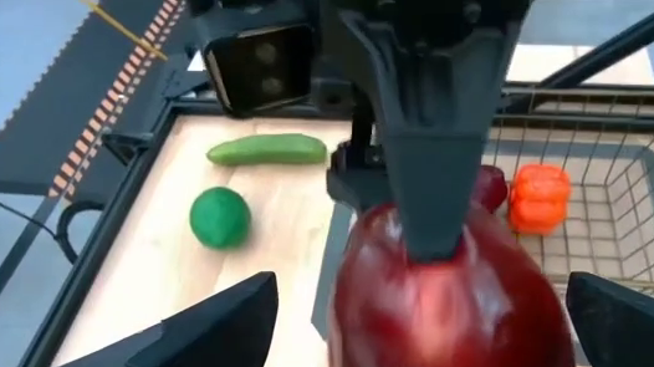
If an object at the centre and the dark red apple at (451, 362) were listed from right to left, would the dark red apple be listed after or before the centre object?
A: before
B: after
A

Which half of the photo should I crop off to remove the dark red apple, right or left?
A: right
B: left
A

